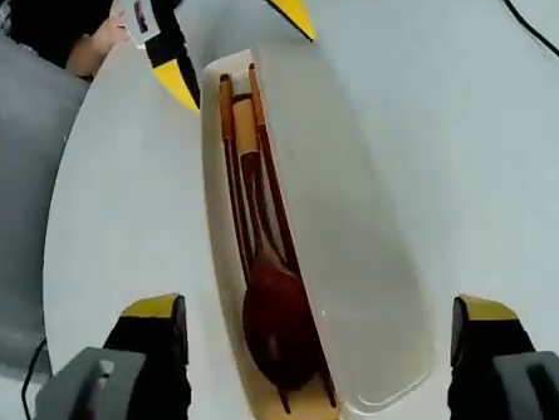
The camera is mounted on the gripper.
Q1. The spot at pixel (179, 220): more than 4 inches from the lens or not?
1. No
2. Yes
A1. 2

Q2. The spot at pixel (141, 304): more than 9 inches from the lens or not?
1. Yes
2. No
A2. 2

Q3. The spot at pixel (241, 82): more than 10 inches from the lens or not?
1. No
2. Yes
A3. 1

Q4. The spot at pixel (392, 83): more than 3 inches from the lens or not?
1. No
2. Yes
A4. 2

Q5. The spot at pixel (471, 210): more than 2.7 inches from the lens or not?
1. Yes
2. No
A5. 1

Q6. The spot at pixel (200, 72): more than 6 inches from the lens or not?
1. No
2. Yes
A6. 2

